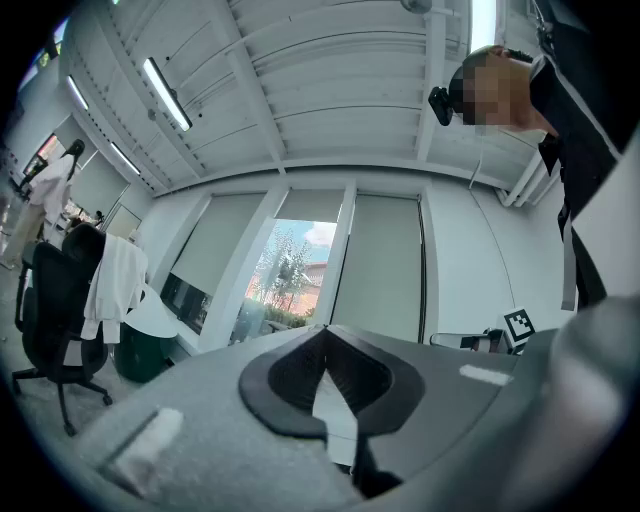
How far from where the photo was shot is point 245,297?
139.6 cm

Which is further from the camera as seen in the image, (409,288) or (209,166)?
(209,166)

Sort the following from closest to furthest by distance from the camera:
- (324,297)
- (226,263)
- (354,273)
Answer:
(324,297), (354,273), (226,263)

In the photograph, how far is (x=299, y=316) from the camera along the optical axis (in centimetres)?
125.0

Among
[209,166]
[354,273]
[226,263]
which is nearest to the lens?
[354,273]

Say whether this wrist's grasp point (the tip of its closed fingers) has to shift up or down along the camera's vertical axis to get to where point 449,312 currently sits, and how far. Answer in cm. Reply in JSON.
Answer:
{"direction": "down", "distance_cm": 33.1}

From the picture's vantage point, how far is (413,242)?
1277mm

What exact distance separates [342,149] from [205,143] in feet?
6.855

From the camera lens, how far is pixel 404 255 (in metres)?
1.243

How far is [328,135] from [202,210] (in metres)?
2.361

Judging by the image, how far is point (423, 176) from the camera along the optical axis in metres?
1.372

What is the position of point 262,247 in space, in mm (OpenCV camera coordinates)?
(-590, -69, 1525)

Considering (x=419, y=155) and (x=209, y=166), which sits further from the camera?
(x=209, y=166)

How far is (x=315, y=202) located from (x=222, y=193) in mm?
1821

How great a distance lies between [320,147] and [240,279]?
168.7 centimetres

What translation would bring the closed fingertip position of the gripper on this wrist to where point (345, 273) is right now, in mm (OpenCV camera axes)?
(219, 114, 1173)

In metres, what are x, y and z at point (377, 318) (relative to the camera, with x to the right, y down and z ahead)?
(0.449, 0.497, 1.072)

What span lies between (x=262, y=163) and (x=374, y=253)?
1786mm

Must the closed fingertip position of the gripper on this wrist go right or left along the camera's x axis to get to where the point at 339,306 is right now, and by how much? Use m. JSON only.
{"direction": "right", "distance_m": 0.156}

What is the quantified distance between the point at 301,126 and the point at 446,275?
78.06 inches

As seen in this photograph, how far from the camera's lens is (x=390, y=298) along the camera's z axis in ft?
3.660

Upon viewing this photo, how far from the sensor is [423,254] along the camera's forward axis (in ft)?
3.970

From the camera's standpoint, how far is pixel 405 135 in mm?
1171

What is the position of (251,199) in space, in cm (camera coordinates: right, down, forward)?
(-99.1, -80.3, 204.6)

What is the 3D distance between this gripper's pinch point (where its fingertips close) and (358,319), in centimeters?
112.7

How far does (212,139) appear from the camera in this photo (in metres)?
1.631

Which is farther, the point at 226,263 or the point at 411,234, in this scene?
the point at 226,263
